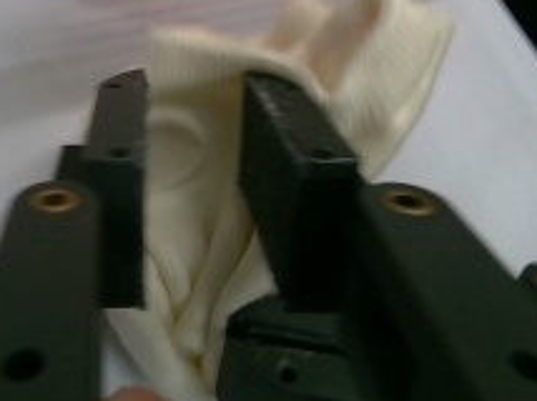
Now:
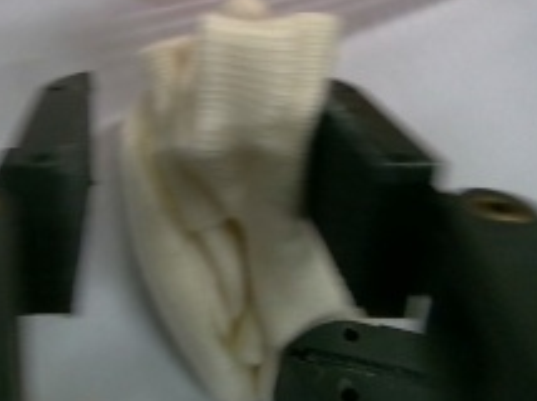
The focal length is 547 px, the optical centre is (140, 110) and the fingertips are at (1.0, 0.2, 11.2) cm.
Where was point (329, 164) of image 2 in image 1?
[261, 160]
